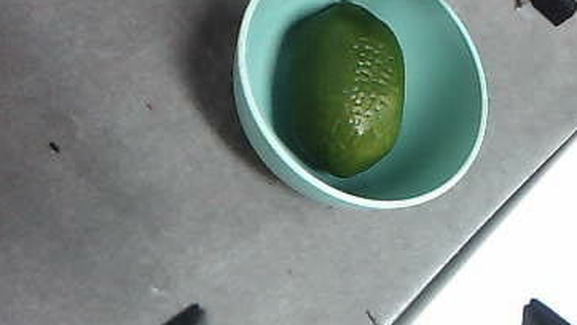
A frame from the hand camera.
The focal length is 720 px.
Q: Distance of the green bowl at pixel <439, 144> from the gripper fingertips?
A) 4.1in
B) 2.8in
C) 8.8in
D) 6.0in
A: C) 8.8in
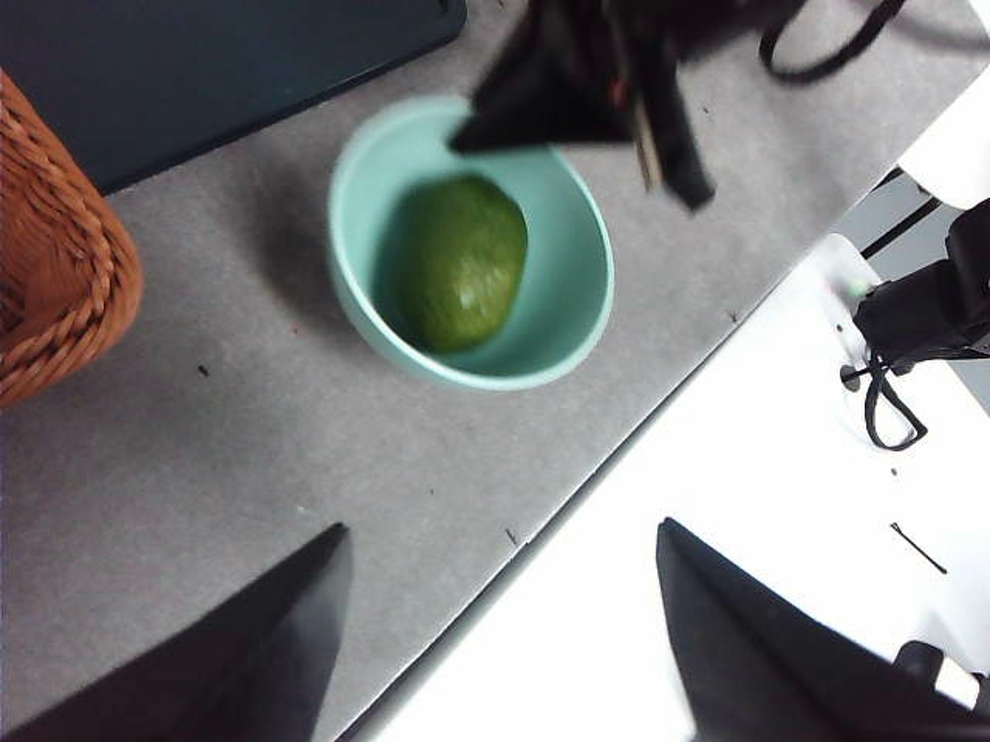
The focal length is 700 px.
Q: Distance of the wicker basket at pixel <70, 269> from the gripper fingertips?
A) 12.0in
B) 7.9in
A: B) 7.9in
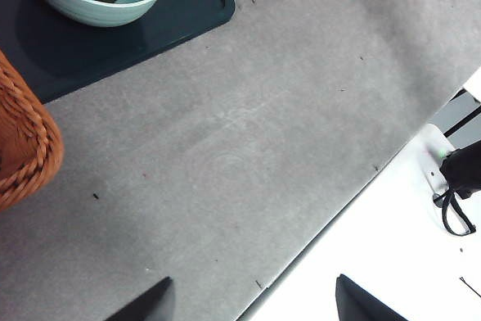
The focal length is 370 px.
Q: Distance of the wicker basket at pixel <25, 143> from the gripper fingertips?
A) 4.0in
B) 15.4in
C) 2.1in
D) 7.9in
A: D) 7.9in
